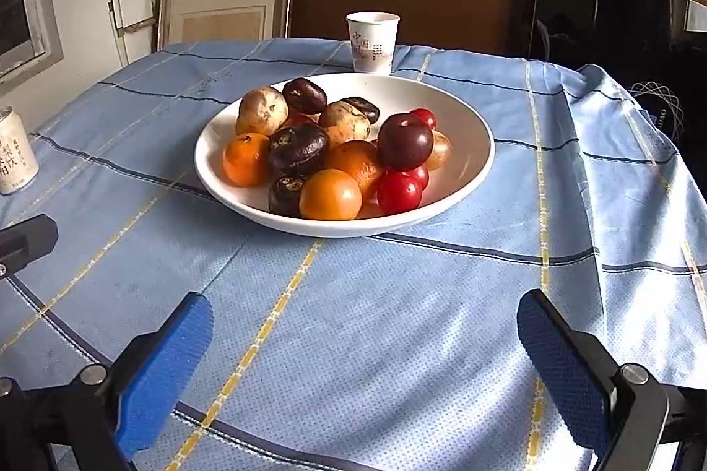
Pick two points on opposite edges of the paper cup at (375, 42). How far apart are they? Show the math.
Actual size: about 6.1 cm
Endpoints: (350, 40), (395, 44)
Apparent size = sqrt((395 - 350)^2 + (44 - 40)^2) = 45 px
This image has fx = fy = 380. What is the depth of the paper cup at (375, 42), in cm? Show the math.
Depth = focal length * actual size / apparent size = 380 * 6.1 / 45 = 51.5 cm
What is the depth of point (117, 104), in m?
0.470
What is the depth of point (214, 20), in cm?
133.5
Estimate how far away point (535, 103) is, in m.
0.464
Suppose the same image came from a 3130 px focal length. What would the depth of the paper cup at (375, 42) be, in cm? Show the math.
Depth = focal length * actual size / apparent size = 3130 * 6.1 / 45 = 424.3 cm
